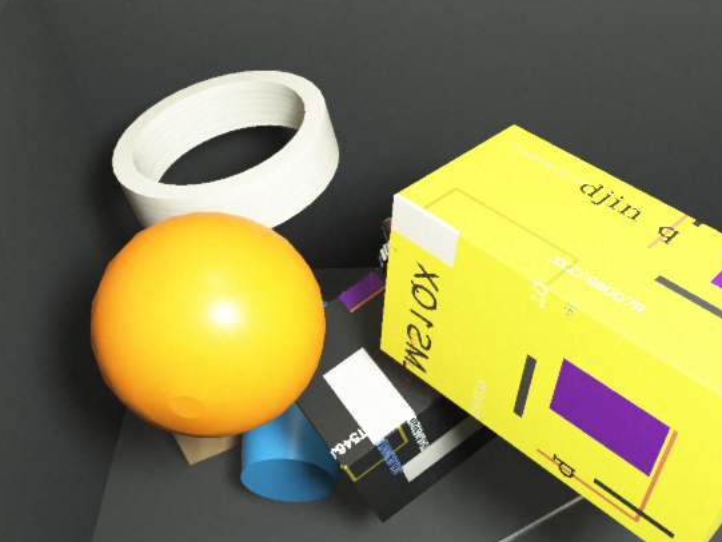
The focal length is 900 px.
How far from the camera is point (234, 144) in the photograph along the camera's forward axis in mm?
494

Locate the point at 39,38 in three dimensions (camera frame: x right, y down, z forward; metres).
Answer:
(-0.149, -0.108, 0.430)

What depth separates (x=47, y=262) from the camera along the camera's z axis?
43.1cm

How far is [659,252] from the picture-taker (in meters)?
0.271

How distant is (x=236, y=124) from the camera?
0.431 metres

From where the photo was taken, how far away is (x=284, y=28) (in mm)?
434

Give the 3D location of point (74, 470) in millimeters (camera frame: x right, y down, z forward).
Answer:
(-141, 99, 453)

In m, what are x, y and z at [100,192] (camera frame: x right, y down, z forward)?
(-0.139, -0.042, 0.494)

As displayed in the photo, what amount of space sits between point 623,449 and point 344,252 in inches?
12.33

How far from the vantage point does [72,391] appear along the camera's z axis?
17.86 inches

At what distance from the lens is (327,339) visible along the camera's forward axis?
369 mm

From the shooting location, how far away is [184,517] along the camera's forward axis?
18.62 inches

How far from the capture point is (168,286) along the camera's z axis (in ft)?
0.978
